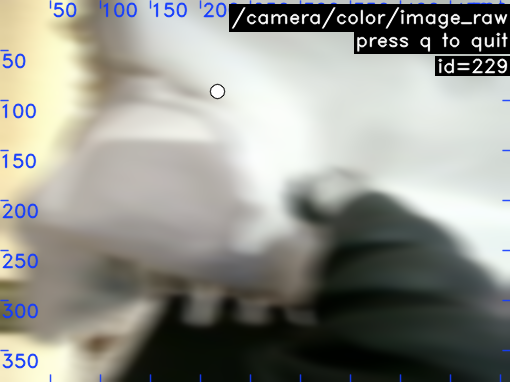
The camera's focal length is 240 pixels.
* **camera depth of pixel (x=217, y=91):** 10 centimeters
